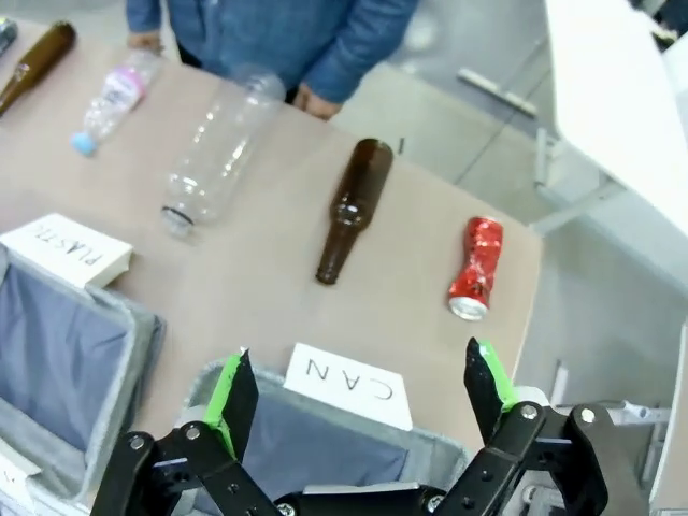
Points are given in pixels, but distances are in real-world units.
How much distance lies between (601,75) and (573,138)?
0.307 metres

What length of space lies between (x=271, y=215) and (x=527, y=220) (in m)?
1.552

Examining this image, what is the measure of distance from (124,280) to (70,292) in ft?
0.238

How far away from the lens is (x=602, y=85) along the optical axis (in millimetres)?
742

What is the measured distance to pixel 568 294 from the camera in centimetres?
163.5

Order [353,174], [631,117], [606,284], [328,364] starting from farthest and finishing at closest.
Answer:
[606,284], [631,117], [353,174], [328,364]

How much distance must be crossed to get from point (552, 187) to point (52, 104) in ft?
6.494

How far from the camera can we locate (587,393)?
1528mm

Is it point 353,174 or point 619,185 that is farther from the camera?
point 619,185

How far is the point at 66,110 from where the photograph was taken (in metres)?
0.442

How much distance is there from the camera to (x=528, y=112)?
74.73 inches

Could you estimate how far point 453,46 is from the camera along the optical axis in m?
1.825

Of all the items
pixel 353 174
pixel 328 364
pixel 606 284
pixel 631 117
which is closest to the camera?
pixel 328 364

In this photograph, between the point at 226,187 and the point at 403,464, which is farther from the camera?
the point at 226,187

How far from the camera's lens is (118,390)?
0.982ft

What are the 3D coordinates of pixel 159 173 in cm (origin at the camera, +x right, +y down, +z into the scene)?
(-23.6, -11.7, 45.6)

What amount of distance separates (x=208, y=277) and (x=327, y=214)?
0.168m

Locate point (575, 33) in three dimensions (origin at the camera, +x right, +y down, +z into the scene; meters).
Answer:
(0.602, -0.600, 0.763)

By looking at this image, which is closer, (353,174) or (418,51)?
(353,174)

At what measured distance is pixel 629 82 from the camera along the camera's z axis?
78.5 cm

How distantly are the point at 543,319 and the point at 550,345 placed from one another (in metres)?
0.122

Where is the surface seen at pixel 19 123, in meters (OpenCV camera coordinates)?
(-0.494, -0.216, 0.419)

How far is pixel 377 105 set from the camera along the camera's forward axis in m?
1.673
